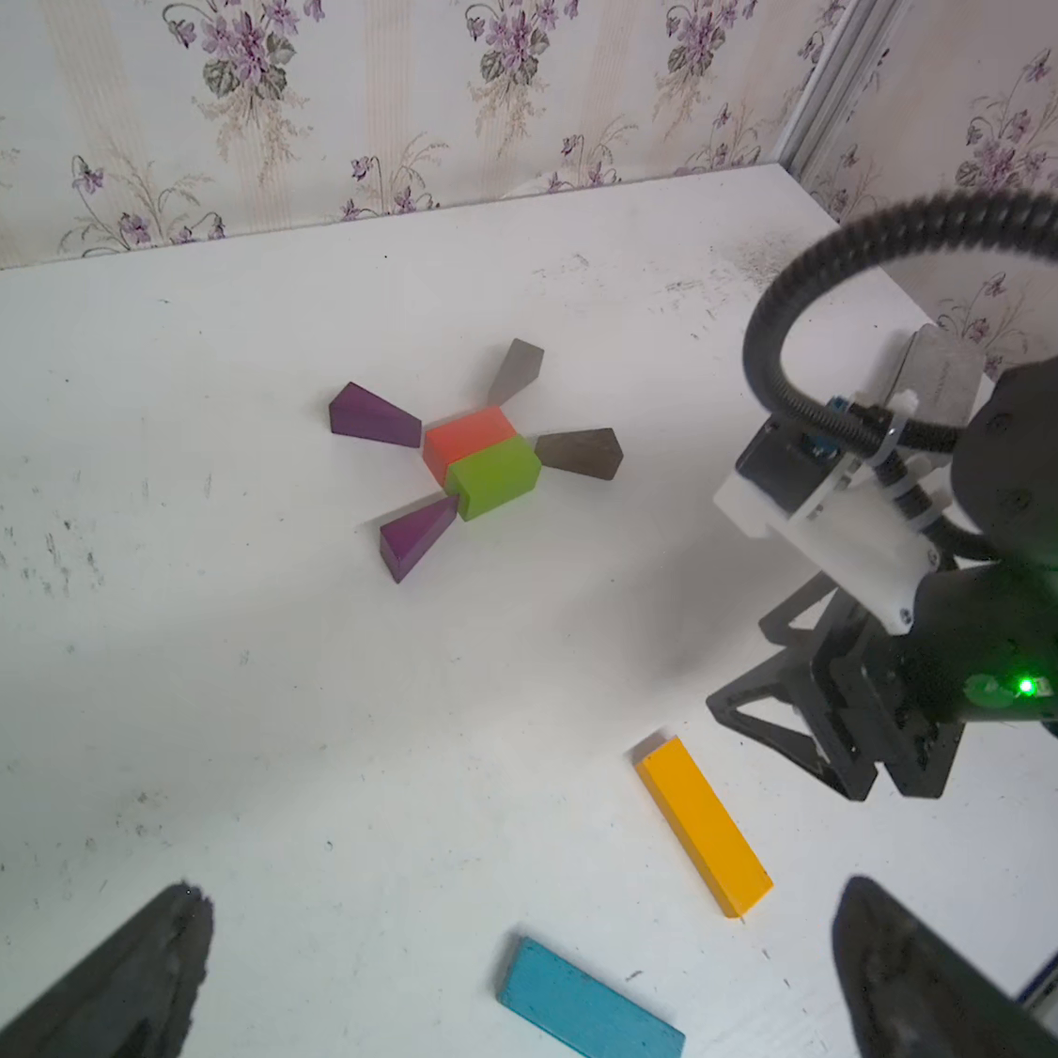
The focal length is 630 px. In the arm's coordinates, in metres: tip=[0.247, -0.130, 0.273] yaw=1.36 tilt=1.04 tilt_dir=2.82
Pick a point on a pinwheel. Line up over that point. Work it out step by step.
Pinwheel: at (478, 458)
Going straight down, the gripper lands at: (425, 962)
Gap right in the image ≈ 0.014 m
Gap up in the image ≈ 0.275 m
Image right, in the arm's axes = (cos(yaw), sin(yaw)) = (cos(1.36), sin(1.36)) = (0.209, 0.978)
Image up, in the arm's axes = (-sin(yaw), cos(yaw)) = (-0.978, 0.209)
Move = gap right * image right + gap up * image up = 0.014 * (0.209, 0.978) + 0.275 * (-0.978, 0.209) = (-0.266, 0.071) m
Goal = tip + move = (0.247, -0.130) + (-0.266, 0.071) = (-0.019, -0.059) m
Distance to move = sqrt((-0.266)^2 + 0.071^2) = 0.275 m
Lined up before moving (within 0.02 m)? 0.275 >= 0.02, so no
